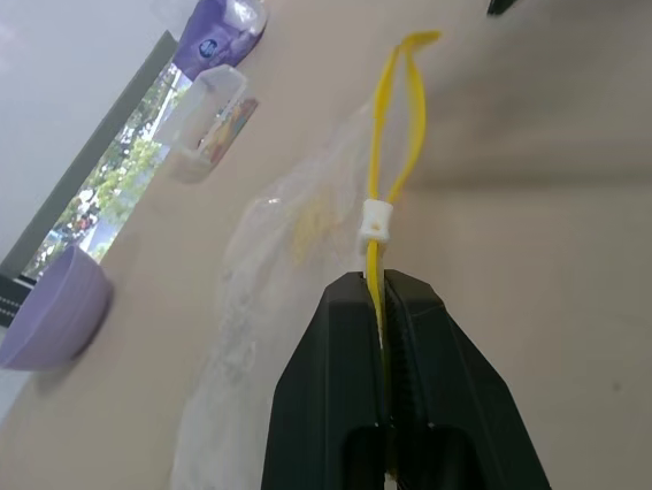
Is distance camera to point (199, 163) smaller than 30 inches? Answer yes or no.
Yes.
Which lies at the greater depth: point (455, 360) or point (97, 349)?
Point (97, 349).
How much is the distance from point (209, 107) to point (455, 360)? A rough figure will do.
17 inches.
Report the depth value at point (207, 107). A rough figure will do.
18 inches.
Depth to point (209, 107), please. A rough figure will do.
18 inches.
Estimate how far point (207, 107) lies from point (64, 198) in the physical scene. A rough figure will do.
16 inches.
